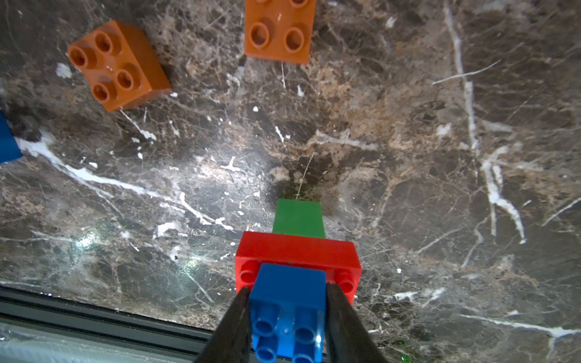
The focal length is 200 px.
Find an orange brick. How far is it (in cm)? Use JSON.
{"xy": [112, 54], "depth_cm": 10.0}
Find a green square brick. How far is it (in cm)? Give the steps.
Pixel: (299, 214)
Endpoints: (275, 216), (322, 220)
Apparent size = sqrt((322 - 275)^2 + (220 - 216)^2) = 47 px
Actual size: about 3.1 cm
Distance from the camera = focal length * actual size / apparent size = 200 * 3.1 / 47 = 13.2 cm
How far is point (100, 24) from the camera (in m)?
0.115
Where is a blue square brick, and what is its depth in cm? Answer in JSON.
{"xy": [287, 295], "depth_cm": 8.5}
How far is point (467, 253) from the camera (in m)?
0.167
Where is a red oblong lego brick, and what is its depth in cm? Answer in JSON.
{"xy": [331, 256], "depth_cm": 10.7}
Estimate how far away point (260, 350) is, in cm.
8.5
